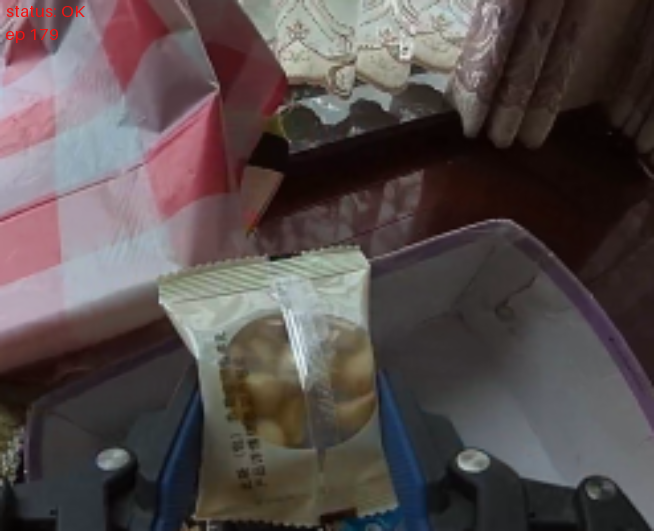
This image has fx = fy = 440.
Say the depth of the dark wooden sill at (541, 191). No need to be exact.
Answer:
1.20 meters
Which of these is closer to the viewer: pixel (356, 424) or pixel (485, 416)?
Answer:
pixel (356, 424)
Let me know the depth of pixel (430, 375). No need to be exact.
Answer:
0.31 meters
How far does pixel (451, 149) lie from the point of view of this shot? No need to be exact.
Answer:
1.20 meters
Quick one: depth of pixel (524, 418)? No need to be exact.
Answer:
0.30 meters
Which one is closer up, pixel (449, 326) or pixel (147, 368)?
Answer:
pixel (147, 368)
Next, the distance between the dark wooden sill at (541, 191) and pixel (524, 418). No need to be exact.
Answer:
1.08 meters
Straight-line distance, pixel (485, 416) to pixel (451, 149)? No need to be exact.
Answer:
1.03 meters
